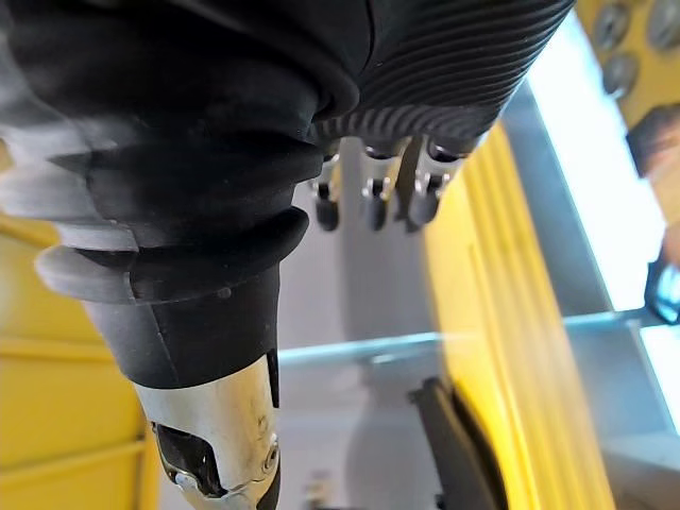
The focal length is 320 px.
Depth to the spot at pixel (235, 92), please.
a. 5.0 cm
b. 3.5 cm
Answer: a.
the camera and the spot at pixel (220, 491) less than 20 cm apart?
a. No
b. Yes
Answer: b.
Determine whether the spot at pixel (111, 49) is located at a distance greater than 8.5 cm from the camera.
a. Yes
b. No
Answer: b.
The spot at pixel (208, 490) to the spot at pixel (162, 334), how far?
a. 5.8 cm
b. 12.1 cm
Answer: a.
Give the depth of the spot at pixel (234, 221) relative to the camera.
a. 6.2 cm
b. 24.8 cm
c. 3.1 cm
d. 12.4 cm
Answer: a.
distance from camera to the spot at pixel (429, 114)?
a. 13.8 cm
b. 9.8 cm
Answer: b.
